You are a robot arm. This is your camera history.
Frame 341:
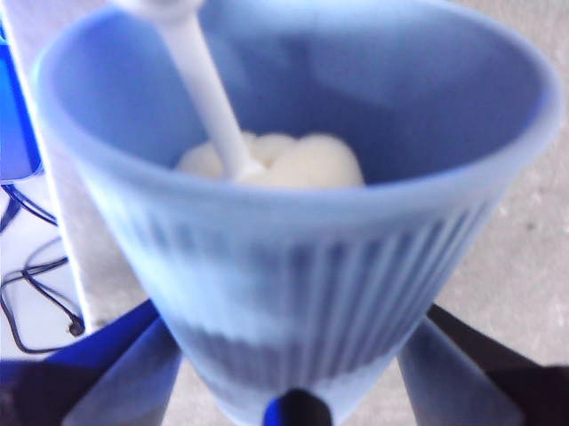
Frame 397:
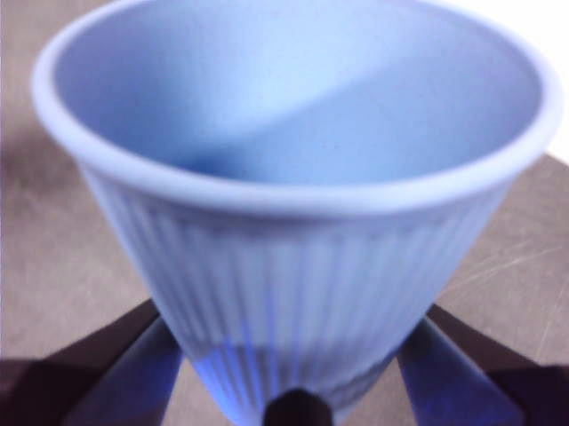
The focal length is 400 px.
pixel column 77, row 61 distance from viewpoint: 0.068 metres.
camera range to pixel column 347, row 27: 0.094 metres.
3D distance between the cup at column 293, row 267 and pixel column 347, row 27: 0.068 metres.
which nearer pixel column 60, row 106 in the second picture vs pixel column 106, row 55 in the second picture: Pixel column 60, row 106 in the second picture.
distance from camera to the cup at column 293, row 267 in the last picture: 0.051 metres.
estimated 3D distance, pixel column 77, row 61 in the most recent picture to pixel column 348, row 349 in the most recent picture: 0.067 metres.
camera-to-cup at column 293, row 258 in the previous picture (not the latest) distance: 0.051 metres.
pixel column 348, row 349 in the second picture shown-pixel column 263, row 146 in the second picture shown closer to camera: Pixel column 348, row 349 in the second picture shown.
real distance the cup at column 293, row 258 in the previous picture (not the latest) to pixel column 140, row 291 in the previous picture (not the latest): 0.140 metres.
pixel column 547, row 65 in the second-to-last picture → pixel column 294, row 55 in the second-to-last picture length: 0.056 metres.
